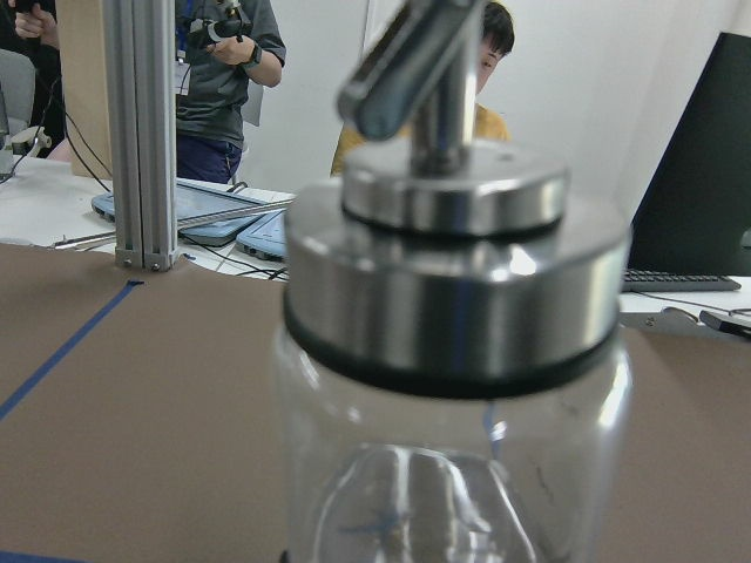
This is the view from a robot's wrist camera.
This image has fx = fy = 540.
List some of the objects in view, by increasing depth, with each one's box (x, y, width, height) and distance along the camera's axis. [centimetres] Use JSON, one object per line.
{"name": "aluminum extrusion post", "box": [103, 0, 74, 271], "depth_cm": 53.1}
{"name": "black computer monitor", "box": [629, 33, 122, 243], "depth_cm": 73.6}
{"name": "light blue case", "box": [92, 181, 171, 65], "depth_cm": 96.5}
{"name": "light blue case", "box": [236, 211, 50, 48], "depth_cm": 96.8}
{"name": "black wristwatch", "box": [241, 42, 22, 28], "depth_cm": 151.4}

